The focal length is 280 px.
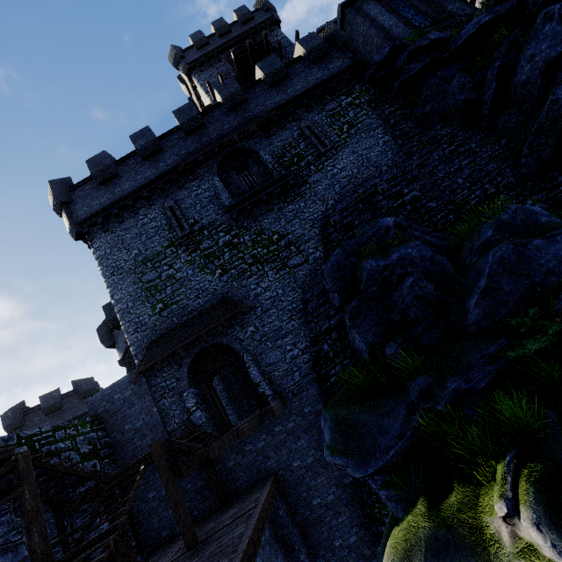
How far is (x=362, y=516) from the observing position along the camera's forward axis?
10844 millimetres

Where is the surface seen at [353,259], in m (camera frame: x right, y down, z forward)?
(2.96, -0.88, 11.48)

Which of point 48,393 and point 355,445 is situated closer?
point 355,445

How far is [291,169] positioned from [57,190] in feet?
45.6

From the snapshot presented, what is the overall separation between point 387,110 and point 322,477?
18.9 metres

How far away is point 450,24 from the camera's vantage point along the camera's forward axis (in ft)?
55.5

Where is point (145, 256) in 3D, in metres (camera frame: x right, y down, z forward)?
(-7.49, -1.33, 15.52)

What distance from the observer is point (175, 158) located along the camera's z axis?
16766 mm

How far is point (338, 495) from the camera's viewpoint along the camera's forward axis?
36.5 ft

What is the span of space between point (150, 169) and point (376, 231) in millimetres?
13624

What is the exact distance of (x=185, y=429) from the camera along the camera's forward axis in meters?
12.7

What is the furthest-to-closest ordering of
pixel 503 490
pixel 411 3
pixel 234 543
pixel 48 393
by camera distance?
pixel 48 393, pixel 411 3, pixel 234 543, pixel 503 490

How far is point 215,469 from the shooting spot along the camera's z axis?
470 inches

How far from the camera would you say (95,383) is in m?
28.2

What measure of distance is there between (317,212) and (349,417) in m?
10.2

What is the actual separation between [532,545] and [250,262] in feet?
41.8

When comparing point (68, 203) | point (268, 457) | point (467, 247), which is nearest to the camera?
point (467, 247)

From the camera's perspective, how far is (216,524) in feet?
31.8

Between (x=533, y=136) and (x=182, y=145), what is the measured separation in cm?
1791

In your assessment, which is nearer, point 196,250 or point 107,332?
point 196,250

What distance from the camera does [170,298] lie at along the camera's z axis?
48.0 feet

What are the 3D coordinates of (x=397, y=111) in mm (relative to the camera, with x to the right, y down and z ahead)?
(6664, -9681, 16094)

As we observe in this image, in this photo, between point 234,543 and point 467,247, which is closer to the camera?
point 234,543
